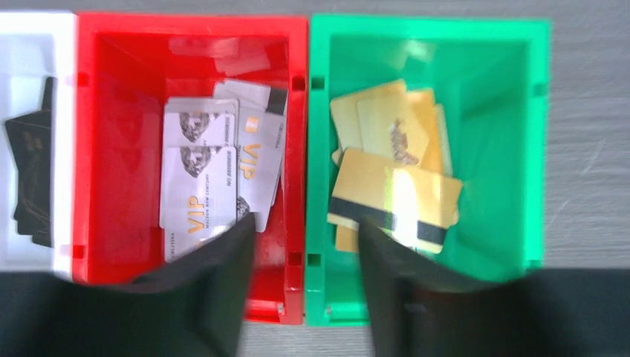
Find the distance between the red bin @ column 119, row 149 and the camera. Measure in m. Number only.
0.190
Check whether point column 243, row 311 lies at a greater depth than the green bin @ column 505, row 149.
no
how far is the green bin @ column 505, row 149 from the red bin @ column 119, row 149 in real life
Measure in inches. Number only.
8.8
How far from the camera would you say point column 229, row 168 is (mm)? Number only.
235
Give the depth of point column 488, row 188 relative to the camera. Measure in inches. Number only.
7.7
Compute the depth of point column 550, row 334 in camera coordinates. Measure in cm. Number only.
3.2
